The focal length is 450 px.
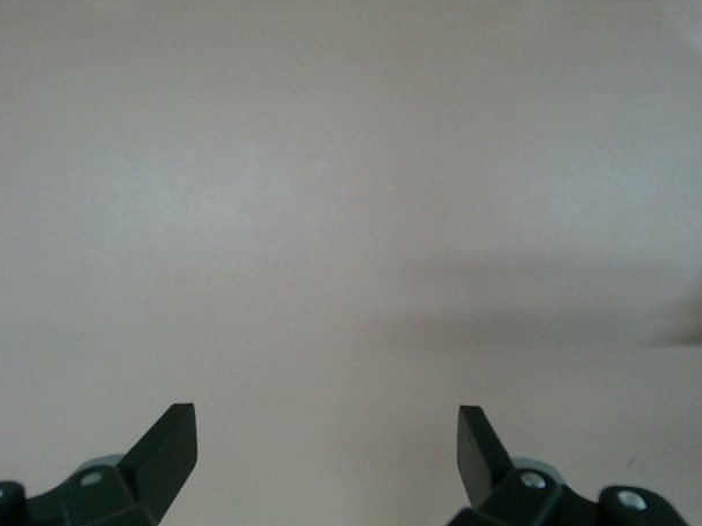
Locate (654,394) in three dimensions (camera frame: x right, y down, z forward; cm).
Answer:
(43.0, 18.7, 62.0)

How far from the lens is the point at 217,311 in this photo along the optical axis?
0.619 m

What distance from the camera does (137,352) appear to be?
62.5 cm

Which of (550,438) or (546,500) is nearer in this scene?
(546,500)

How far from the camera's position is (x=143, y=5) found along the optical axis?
0.588 m

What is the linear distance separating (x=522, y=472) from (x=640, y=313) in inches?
24.13

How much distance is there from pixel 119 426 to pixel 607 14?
0.878m

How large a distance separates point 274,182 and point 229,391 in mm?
299

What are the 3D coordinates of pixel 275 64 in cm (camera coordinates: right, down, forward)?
(-10.0, -26.5, 59.1)

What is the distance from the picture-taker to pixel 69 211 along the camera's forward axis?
2.003 feet

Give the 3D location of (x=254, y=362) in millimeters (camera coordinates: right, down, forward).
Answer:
(-136, 140, 624)

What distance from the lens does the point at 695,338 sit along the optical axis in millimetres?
612

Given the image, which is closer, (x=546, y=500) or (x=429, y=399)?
(x=546, y=500)

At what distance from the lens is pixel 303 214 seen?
0.607m

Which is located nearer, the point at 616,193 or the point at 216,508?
the point at 616,193

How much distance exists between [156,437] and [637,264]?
65.9 cm

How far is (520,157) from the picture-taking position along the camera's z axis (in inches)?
23.48

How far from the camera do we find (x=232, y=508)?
64.2 centimetres

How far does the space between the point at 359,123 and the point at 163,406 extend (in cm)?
48.2

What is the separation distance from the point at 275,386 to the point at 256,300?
12.5cm

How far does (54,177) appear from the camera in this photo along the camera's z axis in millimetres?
607
